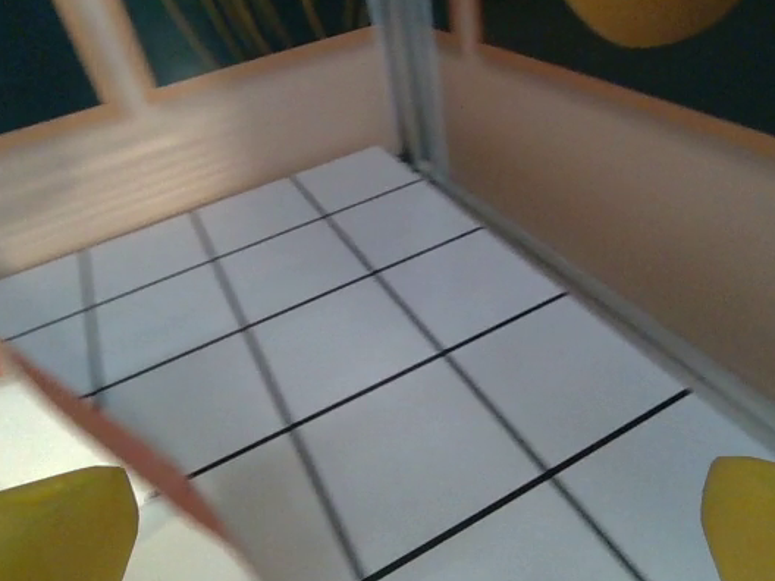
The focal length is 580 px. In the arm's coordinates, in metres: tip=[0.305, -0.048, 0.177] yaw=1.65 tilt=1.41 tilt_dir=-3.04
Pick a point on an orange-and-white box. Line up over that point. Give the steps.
Orange-and-white box: at (21, 429)
Spot straight below the gripper: below the image
Gap right in the image ≈ -0.156 m
Gap up in the image ≈ 0.087 m
Image right, in the arm's axes = (cos(yaw), sin(yaw)) = (cos(1.65), sin(1.65)) = (-0.079, 0.997)
Image up, in the arm's axes = (-sin(yaw), cos(yaw)) = (-0.997, -0.079)
Move = gap right × image right + gap up × image up = -0.156 × (-0.079, 0.997) + 0.087 × (-0.997, -0.079) = (-0.074, -0.162) m
Target = tip + move = (0.305, -0.048) + (-0.074, -0.162) = (0.231, -0.210) m
Distance to move = √((-0.074)² + (-0.162)²) = 0.178 m
Lined up before moving (within 0.02 m)? 0.178 ≥ 0.02, so no
